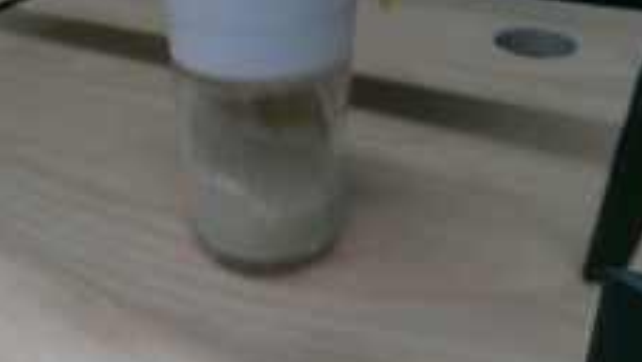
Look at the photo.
> What's the distance from my viewpoint to the surface at (244, 213) in centimeters? Roughly is fine.
22 centimetres or so.
> What's the distance from my viewpoint to the surface at (487, 349) in centimeters? Roughly is fine.
21 centimetres or so.
> What's the distance from my viewpoint to the surface at (134, 301) in centimeters? Roughly is fine.
22 centimetres or so.
> What's the distance from my viewpoint to the surface at (12, 199) in centimeters? Roughly is fine.
26 centimetres or so.
> What's the distance from my viewpoint to the surface at (77, 142) in centimeters? Roughly is fine.
31 centimetres or so.
> What's the distance from my viewpoint to the surface at (445, 340) in centimeters? Roughly is fine.
21 centimetres or so.
> Based on this photo, what's the distance between the surface at (445, 340) and the surface at (244, 213) in centimeters? Roughly is fine.
8 centimetres
> The surface at (7, 357) and the surface at (12, 199): distance in centimeters? Roughly is fine.
roughly 10 centimetres
